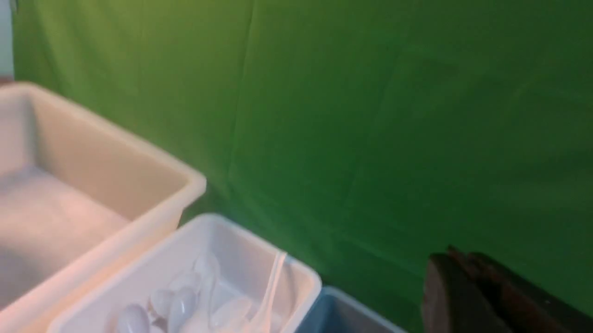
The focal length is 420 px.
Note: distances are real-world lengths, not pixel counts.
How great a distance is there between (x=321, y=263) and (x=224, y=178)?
18.3cm

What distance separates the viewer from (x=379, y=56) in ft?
1.39

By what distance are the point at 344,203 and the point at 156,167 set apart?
0.30 meters

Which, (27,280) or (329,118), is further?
(27,280)

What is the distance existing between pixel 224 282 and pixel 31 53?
0.51 m

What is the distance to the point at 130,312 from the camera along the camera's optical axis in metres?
0.53

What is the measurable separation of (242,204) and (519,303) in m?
0.54

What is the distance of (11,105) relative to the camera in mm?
696

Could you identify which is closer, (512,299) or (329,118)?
(512,299)

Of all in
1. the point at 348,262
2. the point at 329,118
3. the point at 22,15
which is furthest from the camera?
the point at 22,15

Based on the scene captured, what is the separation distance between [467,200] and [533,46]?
6.29 inches

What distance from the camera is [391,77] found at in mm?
426

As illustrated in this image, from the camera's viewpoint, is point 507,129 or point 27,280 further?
point 27,280

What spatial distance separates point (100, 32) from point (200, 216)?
0.30 m

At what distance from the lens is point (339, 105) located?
0.47m

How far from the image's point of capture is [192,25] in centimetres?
52.4

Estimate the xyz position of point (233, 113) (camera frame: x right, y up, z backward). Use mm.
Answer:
(-94, 80, -549)

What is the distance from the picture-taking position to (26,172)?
2.490ft

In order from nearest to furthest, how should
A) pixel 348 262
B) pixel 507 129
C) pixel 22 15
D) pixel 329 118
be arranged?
pixel 507 129 → pixel 329 118 → pixel 348 262 → pixel 22 15

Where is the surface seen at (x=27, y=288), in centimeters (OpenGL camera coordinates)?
(-38.5, -15.9, -58.3)

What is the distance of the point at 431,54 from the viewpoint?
1.308 feet

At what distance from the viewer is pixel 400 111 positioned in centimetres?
43.6

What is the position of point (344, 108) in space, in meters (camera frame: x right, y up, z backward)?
(0.044, 0.073, -0.467)
